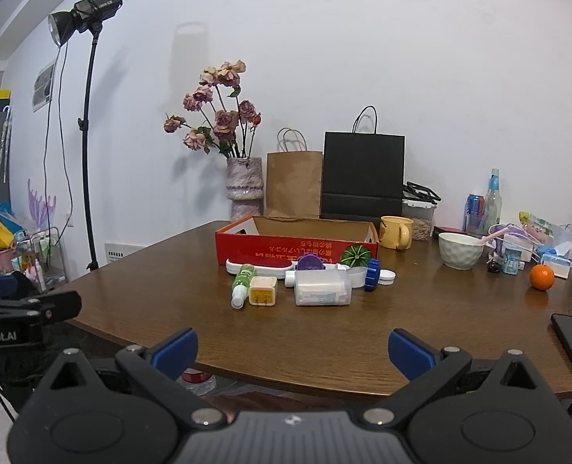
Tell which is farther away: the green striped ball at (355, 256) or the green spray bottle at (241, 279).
the green striped ball

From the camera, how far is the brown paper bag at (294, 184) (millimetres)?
about 995 mm

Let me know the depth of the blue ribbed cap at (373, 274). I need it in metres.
about 0.480 m

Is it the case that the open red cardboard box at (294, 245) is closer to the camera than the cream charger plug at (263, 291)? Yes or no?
no

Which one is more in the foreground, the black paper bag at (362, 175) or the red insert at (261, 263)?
the red insert

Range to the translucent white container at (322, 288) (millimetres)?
about 433 mm

